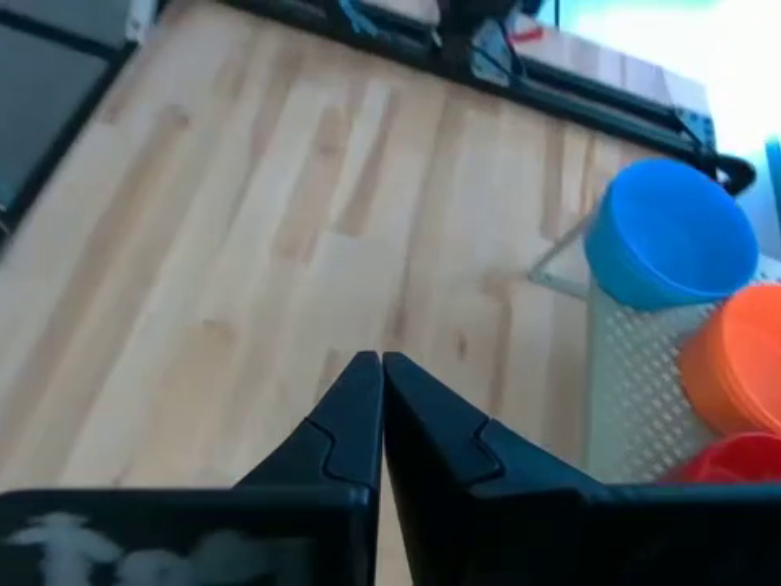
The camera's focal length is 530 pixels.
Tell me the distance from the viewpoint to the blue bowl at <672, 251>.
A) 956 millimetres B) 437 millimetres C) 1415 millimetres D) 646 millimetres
B
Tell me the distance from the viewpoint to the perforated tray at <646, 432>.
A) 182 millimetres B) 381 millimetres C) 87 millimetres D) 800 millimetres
B
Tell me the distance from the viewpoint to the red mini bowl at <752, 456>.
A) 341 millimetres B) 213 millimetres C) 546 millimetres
A
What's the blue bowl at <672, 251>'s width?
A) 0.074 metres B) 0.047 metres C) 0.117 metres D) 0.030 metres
C
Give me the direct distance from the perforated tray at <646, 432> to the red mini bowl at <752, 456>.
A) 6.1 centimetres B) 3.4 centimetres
A
